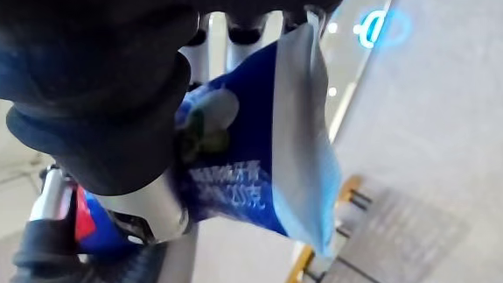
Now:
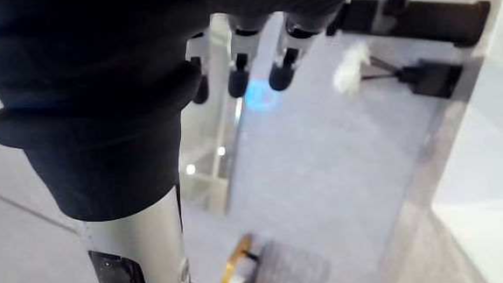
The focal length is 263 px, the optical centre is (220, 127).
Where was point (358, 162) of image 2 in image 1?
out of view
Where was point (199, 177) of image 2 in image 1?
hidden
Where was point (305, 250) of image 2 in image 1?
[435, 207]
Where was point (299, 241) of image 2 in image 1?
[428, 195]
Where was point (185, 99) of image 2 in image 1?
on the gripper
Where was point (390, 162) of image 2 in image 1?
out of view
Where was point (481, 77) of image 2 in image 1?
out of view
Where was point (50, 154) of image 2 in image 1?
on the gripper
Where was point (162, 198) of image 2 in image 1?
on the gripper
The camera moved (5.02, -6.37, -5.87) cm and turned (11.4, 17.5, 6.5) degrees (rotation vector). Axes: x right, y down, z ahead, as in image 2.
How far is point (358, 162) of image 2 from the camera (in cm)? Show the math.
Same point in image 1: out of view, so can't triangulate
Depth: about 47.1 cm
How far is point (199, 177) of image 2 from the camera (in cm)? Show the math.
Same point in image 1: hidden, so can't triangulate
Depth: about 62.3 cm
